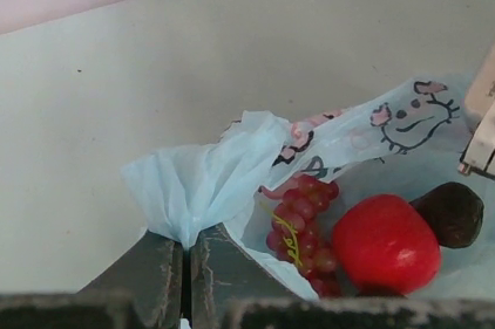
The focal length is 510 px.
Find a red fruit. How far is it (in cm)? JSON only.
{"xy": [387, 249], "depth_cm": 35.9}
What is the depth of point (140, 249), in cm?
10.2
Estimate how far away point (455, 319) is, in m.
0.033
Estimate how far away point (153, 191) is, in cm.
11.6
